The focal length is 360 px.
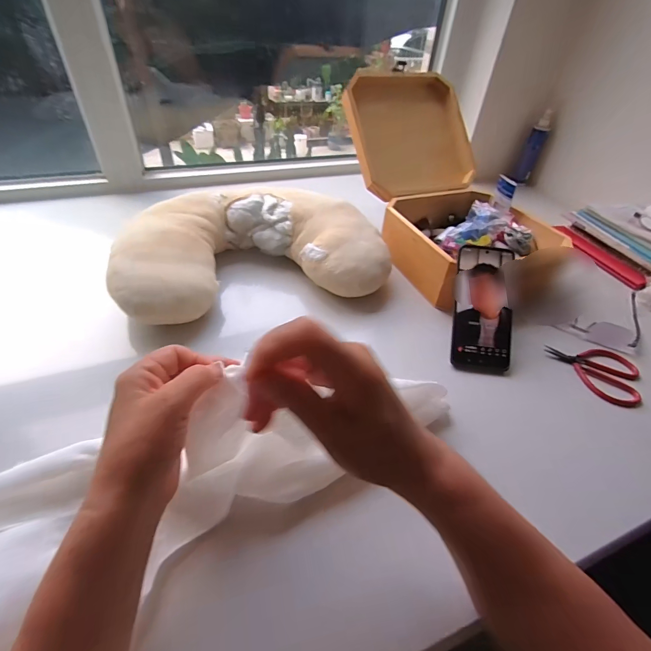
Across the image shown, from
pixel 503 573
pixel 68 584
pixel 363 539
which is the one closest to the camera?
pixel 68 584

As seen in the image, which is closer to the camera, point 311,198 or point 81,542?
point 81,542

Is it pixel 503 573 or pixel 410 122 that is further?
pixel 410 122

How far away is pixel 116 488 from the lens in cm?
20.9

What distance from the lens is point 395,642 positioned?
0.329 metres

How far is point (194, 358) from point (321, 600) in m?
0.261

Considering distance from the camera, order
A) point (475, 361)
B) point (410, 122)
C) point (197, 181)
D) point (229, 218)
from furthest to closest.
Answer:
point (197, 181)
point (410, 122)
point (229, 218)
point (475, 361)

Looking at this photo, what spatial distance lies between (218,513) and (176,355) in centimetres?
14.5

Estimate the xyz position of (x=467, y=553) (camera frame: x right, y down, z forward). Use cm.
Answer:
(9.4, 15.1, 23.8)

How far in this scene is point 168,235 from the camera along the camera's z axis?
506 mm

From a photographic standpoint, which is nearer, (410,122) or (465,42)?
(410,122)

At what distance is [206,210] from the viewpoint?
0.575 m

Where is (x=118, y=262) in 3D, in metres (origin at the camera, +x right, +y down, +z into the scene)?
(-0.270, -0.082, 0.466)

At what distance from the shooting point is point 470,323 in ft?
1.525

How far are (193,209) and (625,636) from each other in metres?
0.649

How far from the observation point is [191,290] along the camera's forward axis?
45.3 cm

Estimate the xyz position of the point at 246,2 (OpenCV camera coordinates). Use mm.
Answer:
(-289, -1181, 1309)

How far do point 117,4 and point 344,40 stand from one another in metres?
0.941

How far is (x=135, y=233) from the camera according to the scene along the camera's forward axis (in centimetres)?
49.1

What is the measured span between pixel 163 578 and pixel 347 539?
16.9cm

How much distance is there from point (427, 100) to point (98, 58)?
2.035ft

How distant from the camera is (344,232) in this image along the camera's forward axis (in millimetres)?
550

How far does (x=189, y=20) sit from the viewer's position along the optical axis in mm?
1227
